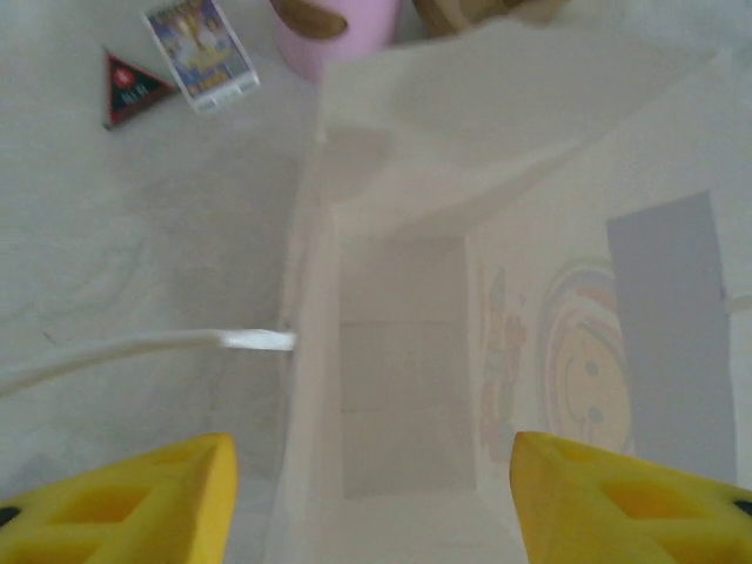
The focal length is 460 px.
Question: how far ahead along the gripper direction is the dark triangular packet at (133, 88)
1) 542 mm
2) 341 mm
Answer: 2) 341 mm

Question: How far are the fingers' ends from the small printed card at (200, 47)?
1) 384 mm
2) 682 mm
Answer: 1) 384 mm

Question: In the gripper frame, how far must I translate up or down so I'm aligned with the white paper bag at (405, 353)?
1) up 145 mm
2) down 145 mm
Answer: 2) down 145 mm

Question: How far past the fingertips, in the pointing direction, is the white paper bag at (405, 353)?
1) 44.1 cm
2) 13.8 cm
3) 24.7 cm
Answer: 3) 24.7 cm

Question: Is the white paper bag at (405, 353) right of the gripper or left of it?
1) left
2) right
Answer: 2) right

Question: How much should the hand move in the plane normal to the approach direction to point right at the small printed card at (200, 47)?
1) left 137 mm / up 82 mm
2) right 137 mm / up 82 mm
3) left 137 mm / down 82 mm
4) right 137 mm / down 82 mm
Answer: 1) left 137 mm / up 82 mm

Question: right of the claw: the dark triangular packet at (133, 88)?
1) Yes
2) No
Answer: 2) No

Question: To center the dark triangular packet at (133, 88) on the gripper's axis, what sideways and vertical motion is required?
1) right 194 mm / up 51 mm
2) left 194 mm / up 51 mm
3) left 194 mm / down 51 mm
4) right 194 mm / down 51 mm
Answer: 2) left 194 mm / up 51 mm

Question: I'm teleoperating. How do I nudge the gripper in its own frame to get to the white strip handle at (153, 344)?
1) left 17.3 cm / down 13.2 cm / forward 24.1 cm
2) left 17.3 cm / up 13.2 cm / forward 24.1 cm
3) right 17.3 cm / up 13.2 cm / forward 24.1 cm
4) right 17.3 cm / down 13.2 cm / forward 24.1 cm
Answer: 1) left 17.3 cm / down 13.2 cm / forward 24.1 cm

